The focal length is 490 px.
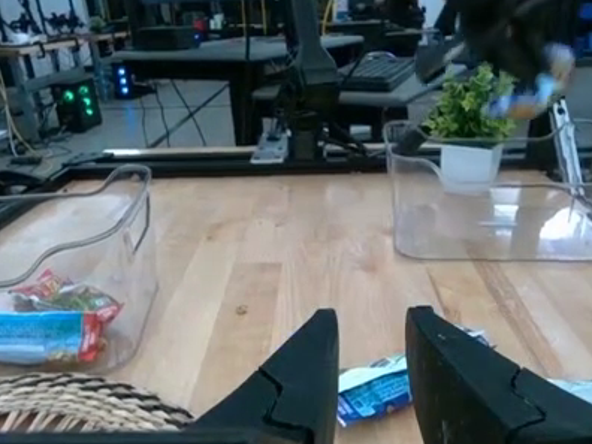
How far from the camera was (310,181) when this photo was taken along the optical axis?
72.9 centimetres

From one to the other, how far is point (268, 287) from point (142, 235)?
0.12 m

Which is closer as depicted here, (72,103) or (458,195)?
(458,195)

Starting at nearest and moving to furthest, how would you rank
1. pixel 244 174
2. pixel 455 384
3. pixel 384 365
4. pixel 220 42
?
pixel 455 384 → pixel 384 365 → pixel 244 174 → pixel 220 42

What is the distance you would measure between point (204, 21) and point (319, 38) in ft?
2.43

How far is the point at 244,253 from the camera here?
1.709ft

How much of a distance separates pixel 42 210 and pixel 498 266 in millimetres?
580

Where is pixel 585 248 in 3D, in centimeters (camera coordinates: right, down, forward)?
(29.2, 2.7, 46.9)

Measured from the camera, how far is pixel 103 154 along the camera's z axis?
33.22 inches

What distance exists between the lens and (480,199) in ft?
1.52

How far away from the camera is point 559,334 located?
363 millimetres

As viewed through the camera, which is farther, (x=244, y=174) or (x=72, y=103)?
(x=72, y=103)

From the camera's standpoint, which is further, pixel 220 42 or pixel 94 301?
pixel 220 42

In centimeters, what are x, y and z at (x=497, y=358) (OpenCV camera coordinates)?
(3.2, 2.2, 7.5)

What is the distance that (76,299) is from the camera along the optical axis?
39.8 cm

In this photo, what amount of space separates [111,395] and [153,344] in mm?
70

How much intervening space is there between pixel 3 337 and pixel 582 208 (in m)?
0.51

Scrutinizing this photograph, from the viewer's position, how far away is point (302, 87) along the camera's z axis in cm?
69.5

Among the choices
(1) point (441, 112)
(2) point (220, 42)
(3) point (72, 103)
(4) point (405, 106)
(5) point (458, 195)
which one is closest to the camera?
(5) point (458, 195)

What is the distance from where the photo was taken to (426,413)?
8.7 cm

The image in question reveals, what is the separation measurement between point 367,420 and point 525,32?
1.205ft

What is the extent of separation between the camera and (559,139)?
65.3cm

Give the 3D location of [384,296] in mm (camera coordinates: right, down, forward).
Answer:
(80, 67, 427)
